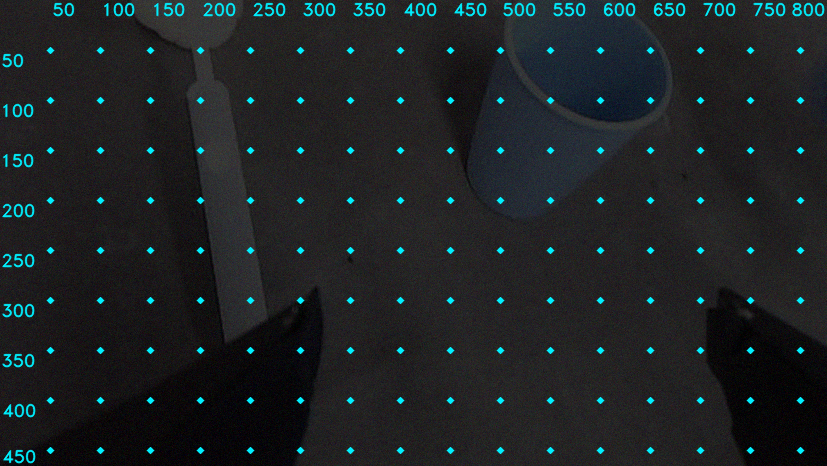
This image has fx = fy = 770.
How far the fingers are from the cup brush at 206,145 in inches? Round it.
approx. 11 inches
